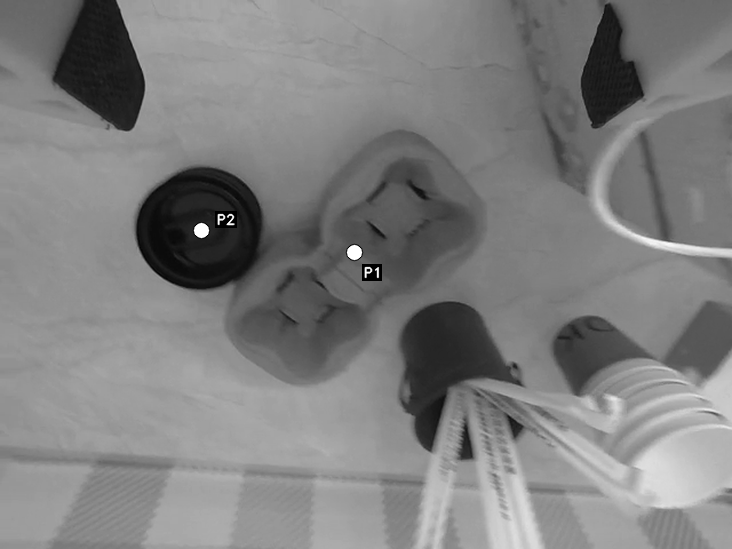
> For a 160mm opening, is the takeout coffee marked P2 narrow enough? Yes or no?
Yes
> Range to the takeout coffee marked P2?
About 356mm
